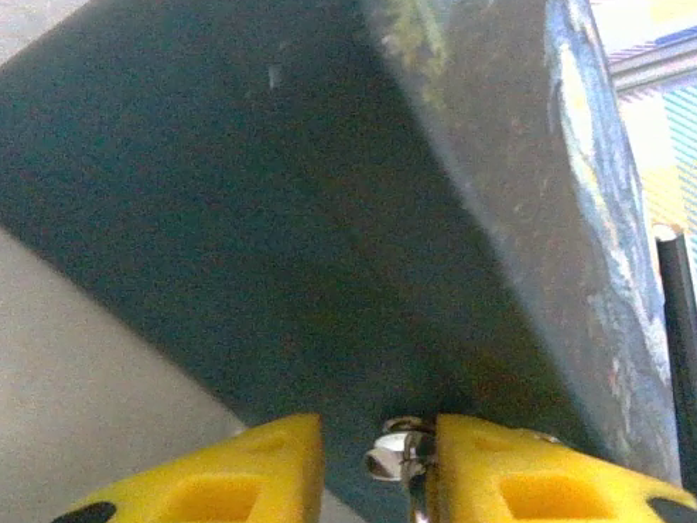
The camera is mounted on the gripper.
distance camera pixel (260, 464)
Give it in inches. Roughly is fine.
3

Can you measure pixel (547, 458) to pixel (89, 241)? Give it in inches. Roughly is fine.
3

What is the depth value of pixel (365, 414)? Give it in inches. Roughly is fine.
4

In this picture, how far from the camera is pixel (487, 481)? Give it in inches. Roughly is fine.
3

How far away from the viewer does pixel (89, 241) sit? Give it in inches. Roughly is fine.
3

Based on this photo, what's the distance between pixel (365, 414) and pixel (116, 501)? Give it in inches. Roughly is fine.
2

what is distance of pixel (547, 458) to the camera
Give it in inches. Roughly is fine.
3

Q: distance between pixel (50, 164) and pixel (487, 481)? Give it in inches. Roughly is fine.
3

